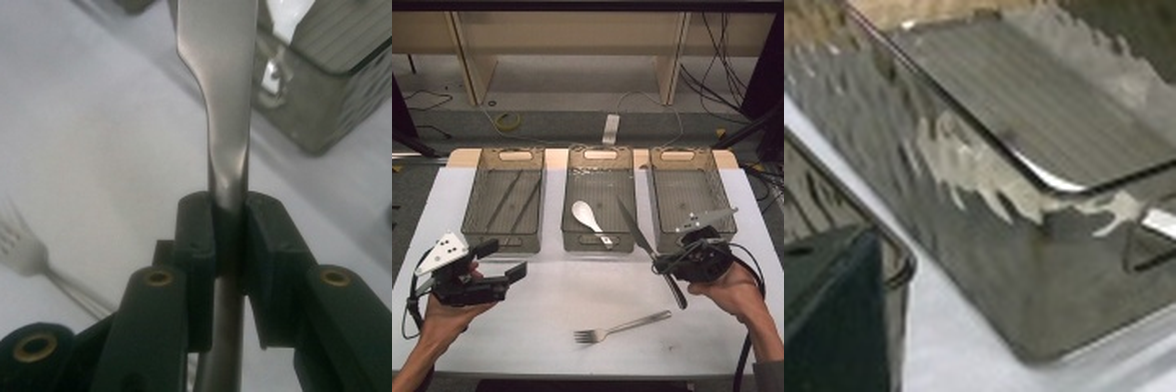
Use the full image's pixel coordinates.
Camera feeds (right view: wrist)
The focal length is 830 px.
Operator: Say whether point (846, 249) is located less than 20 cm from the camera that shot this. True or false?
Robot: True.
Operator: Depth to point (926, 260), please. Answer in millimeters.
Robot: 335
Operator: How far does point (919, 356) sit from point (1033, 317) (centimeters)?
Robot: 4.4
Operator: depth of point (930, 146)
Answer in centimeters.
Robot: 30.4
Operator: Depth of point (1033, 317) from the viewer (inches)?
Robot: 10.9
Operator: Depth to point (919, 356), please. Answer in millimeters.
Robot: 294
